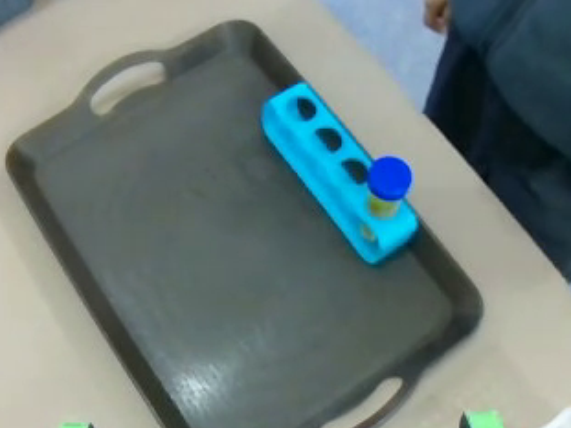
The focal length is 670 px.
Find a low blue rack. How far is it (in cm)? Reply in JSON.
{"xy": [298, 122], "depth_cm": 57.9}
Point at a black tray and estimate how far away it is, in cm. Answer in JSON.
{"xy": [234, 300], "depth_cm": 57.8}
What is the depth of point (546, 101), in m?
0.592
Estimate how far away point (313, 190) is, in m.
0.601
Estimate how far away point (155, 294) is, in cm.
57.8
